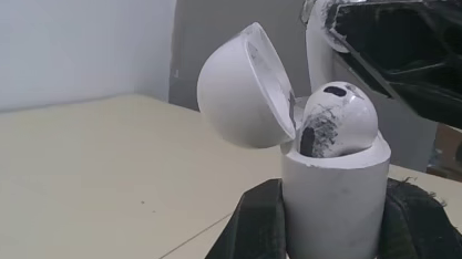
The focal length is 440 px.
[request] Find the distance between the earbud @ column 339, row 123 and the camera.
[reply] 0.076 m
